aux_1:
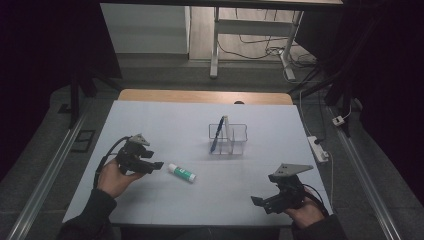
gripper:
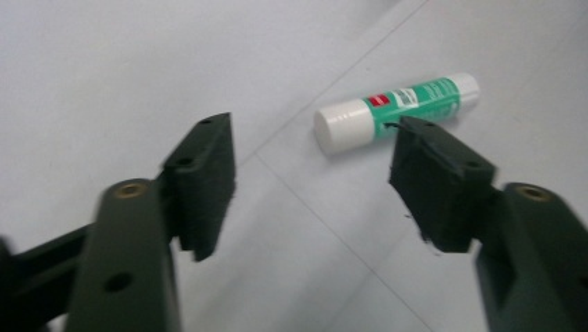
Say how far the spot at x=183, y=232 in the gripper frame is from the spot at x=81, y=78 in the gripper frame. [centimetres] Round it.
15 cm

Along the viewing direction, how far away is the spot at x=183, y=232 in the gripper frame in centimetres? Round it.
8 cm

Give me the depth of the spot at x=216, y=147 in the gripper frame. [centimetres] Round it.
9 cm

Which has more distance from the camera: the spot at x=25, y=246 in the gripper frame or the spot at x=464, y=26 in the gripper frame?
The spot at x=464, y=26 in the gripper frame

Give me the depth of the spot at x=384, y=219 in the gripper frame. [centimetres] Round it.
17 cm

